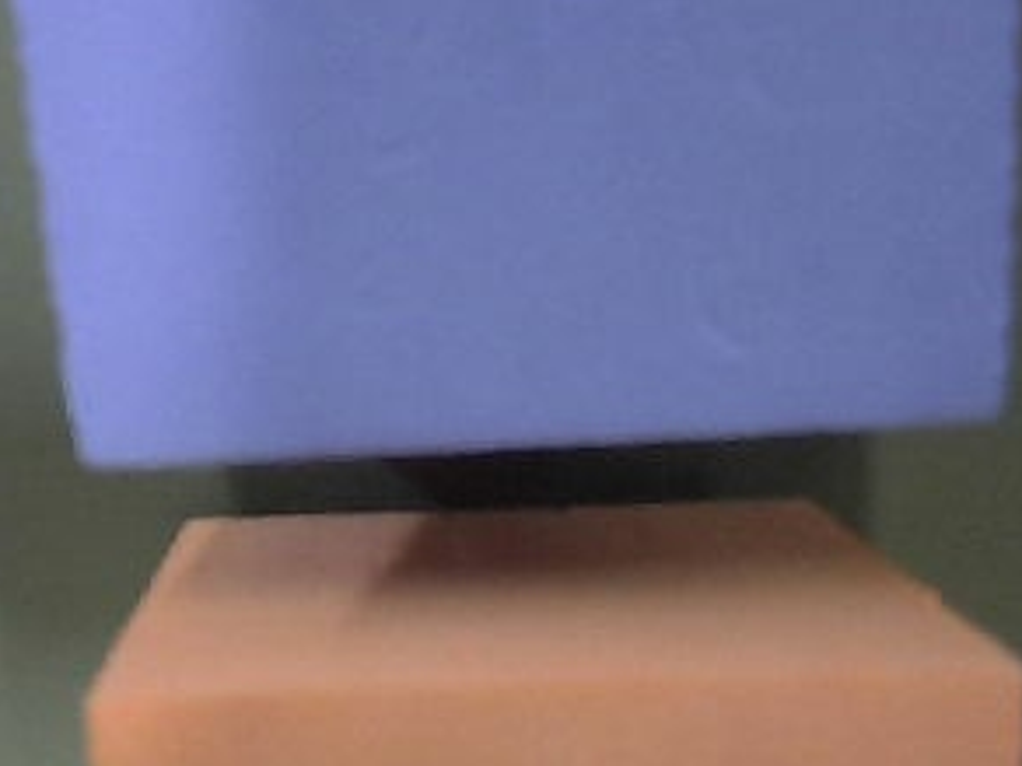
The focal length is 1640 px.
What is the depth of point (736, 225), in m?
0.102
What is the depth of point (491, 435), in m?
0.106
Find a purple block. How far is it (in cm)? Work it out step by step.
Pixel: (526, 22)
Edge pixels: (26, 59), (1013, 59)
Apparent size = 1013 − 26 = 987 px
Actual size ≈ 6.0 cm
Distance = focal length × actual size ÷ apparent size = 1640 × 6.0 ÷ 987 = 10.0 cm
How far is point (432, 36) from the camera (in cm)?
10.0
